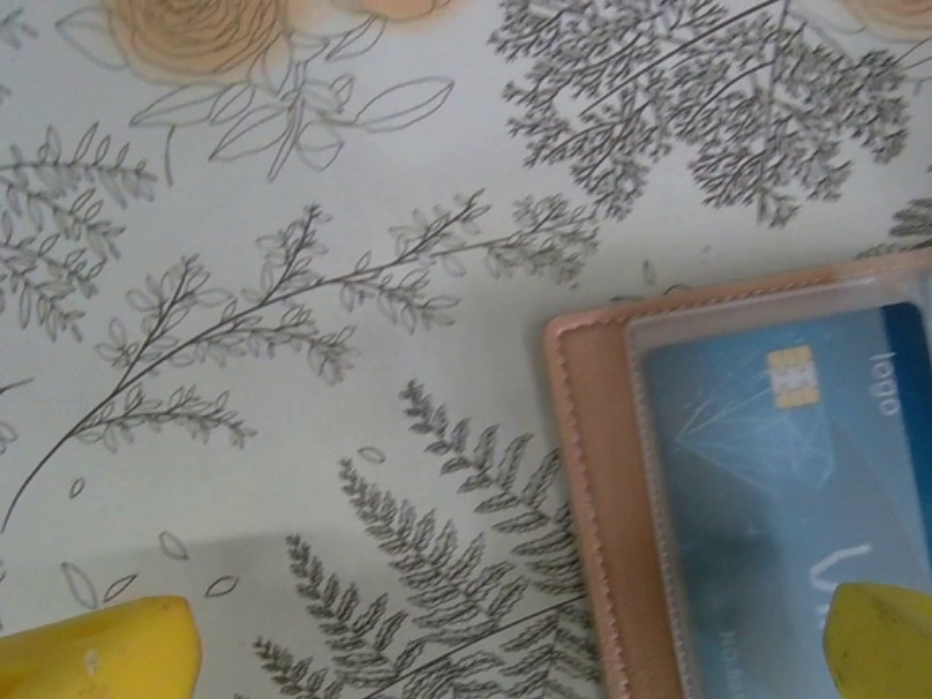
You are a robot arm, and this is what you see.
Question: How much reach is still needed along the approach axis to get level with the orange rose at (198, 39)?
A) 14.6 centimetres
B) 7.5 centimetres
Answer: B) 7.5 centimetres

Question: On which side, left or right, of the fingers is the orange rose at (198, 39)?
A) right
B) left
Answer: B) left

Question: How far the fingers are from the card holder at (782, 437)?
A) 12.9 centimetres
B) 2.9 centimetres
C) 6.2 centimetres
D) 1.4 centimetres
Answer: C) 6.2 centimetres

